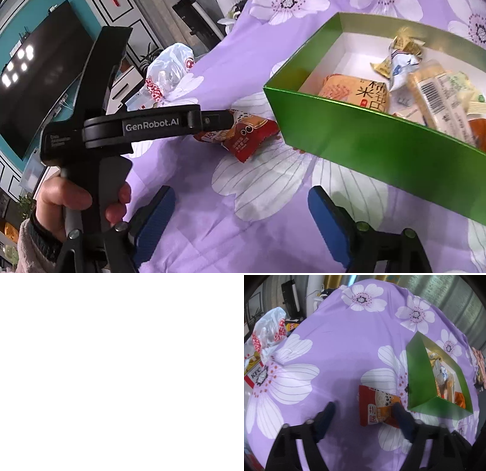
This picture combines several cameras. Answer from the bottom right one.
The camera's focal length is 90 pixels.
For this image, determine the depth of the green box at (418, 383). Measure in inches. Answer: Somewhere near 5.9 inches.
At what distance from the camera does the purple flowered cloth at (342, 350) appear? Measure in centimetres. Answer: 17.1 centimetres or so.
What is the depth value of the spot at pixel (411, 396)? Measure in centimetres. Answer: It's about 15.8 centimetres away.
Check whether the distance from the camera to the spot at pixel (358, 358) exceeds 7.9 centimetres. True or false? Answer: true
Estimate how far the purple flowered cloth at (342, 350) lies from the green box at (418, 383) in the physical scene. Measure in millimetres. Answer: Just about 155 millimetres.
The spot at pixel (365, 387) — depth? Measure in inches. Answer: Estimated at 5.4 inches.
